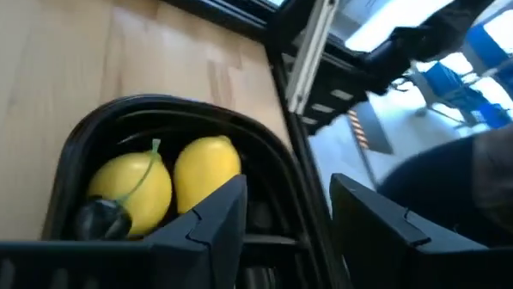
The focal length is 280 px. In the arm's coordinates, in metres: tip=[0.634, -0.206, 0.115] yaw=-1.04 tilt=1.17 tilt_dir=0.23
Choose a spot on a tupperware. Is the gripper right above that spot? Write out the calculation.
Tupperware: pixel (82, 143)
Going straight down, the gripper lands at: (177, 257)
Gap right in the image ≈ -0.073 m
Gap up in the image ≈ 0.027 m
Image right, in the arm's axes = (cos(yaw), sin(yaw)) = (cos(-1.04), sin(-1.04)) = (0.506, -0.862)
Image up, in the arm's axes = (-sin(yaw), cos(yaw)) = (0.862, 0.506)
Move = gap right × image right + gap up × image up = -0.073 × (0.506, -0.862) + 0.027 × (0.862, 0.506) = (-0.014, 0.077) m
Goal = tip + move = (0.634, -0.206) + (-0.014, 0.077) = (0.620, -0.129) m
Distance to move = √((-0.014)² + 0.077²) = 0.078 m
Lined up (within 0.02 m)? 0.078 ≥ 0.02, so no
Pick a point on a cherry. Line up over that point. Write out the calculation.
Cherry: pixel (99, 216)
Going straight down, the gripper lands at: (177, 257)
Gap right in the image ≈ -0.055 m
Gap up in the image ≈ -0.006 m (measured in the arm's xy plane; from this camera angle, the point appears above the landing spot)
Image right, in the arm's axes = (cos(yaw), sin(yaw)) = (cos(-1.04), sin(-1.04)) = (0.506, -0.862)
Image up, in the arm's axes = (-sin(yaw), cos(yaw)) = (0.862, 0.506)
Move = gap right × image right + gap up × image up = -0.055 × (0.506, -0.862) + (-0.006) × (0.862, 0.506) = (-0.033, 0.044) m
Goal = tip + move = (0.634, -0.206) + (-0.033, 0.044) = (0.601, -0.162) m
Distance to move = √((-0.033)² + 0.044²) = 0.055 m
Lined up to begin with (within 0.02 m)? 0.055 ≥ 0.02, so no
